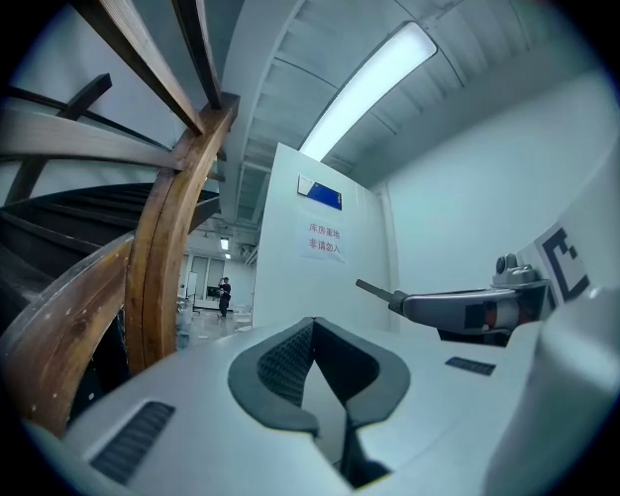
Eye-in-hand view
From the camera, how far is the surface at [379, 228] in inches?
About 40.0 inches
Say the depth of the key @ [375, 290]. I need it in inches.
About 6.3 inches
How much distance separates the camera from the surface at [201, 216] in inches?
About 47.6 inches
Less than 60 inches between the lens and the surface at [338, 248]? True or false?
True
